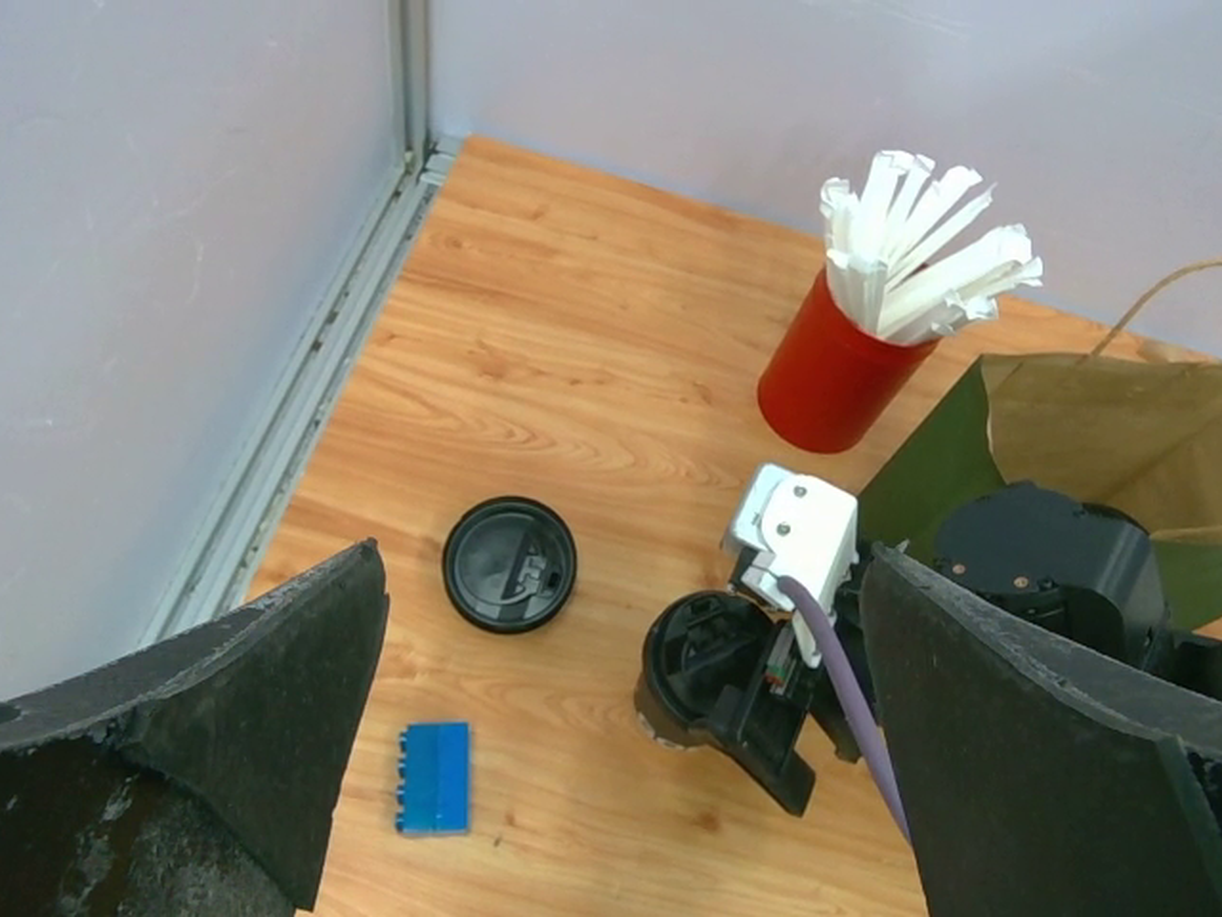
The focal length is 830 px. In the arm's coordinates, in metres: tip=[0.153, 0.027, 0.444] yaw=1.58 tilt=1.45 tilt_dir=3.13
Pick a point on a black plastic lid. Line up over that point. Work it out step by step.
Black plastic lid: at (506, 553)
Spot straight below the gripper: (502, 855)
Gap right in the picture ~ -0.014 m
Gap up in the picture ~ 0.188 m
Picture right, in the arm's axes = (cos(yaw), sin(yaw)) = (cos(1.58), sin(1.58)) = (-0.009, 1.000)
Picture up, in the arm's axes = (-sin(yaw), cos(yaw)) = (-1.000, -0.009)
Move = gap right * picture right + gap up * picture up = -0.014 * (-0.009, 1.000) + 0.188 * (-1.000, -0.009) = (-0.188, -0.016) m
Target = tip + move = (0.153, 0.027) + (-0.188, -0.016) = (-0.035, 0.011) m
Length of the move = sqrt((-0.188)**2 + (-0.016)**2) = 0.189 m
Lined up to begin with (within 0.02 m)? 0.189 >= 0.02, so no
